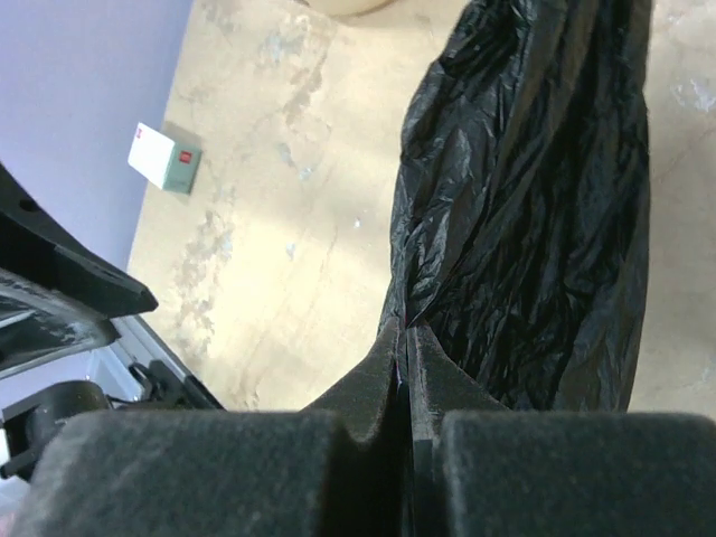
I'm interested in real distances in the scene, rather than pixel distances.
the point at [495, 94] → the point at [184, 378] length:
19.9in
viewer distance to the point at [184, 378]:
21.9in
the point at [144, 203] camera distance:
27.0in
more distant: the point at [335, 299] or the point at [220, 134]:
The point at [220, 134]
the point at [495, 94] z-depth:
5.6in
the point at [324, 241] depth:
16.4in
